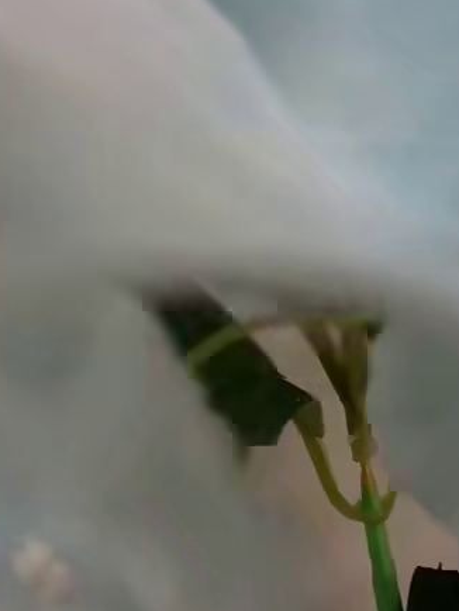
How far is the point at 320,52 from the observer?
156mm

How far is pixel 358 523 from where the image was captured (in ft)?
0.398

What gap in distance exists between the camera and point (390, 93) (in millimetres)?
154

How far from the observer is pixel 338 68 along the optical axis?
15.5 centimetres

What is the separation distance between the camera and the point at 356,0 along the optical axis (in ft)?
0.529

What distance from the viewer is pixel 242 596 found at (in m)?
0.117

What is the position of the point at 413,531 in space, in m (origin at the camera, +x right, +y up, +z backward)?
(0.043, -0.053, -0.127)

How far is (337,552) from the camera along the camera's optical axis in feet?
0.393

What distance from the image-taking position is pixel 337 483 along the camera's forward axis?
0.125 metres

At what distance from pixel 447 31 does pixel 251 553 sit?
0.502ft

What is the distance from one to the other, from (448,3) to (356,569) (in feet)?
0.523

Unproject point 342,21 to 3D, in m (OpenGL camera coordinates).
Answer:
(0.033, 0.083, -0.159)

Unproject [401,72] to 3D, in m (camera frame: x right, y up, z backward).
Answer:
(0.049, 0.067, -0.156)

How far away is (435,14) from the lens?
16.1cm
